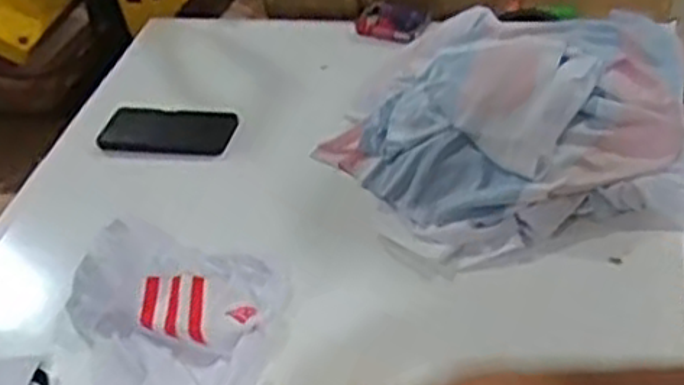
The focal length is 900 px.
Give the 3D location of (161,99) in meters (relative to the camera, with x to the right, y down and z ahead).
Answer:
(-0.232, -0.121, 1.257)

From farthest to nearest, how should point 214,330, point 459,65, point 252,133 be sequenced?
point 252,133, point 459,65, point 214,330

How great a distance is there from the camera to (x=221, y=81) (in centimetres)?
128.4

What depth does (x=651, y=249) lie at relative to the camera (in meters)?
0.918

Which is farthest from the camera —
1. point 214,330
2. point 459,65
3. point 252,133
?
point 252,133

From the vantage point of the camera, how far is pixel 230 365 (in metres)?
0.882

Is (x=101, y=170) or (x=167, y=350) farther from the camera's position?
(x=101, y=170)

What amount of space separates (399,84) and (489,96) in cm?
14.9

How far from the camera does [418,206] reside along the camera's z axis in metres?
1.003

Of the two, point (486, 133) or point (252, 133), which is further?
point (252, 133)

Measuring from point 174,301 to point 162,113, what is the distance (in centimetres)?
36.5

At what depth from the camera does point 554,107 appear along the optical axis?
980 millimetres

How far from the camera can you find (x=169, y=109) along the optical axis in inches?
49.08

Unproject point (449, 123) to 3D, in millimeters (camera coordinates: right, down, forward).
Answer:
(122, -78, 1016)

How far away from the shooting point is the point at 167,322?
3.030ft

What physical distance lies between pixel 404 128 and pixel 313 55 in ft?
1.010

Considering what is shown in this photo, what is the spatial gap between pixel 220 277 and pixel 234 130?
0.294 meters

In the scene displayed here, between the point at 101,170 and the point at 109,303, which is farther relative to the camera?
the point at 101,170

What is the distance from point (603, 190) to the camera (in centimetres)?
94.4

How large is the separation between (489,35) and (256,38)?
36.7 centimetres

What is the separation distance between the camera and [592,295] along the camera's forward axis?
3.043 feet

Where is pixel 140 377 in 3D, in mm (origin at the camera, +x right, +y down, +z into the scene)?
(-189, 178, 898)

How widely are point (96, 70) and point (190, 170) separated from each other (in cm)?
57.5
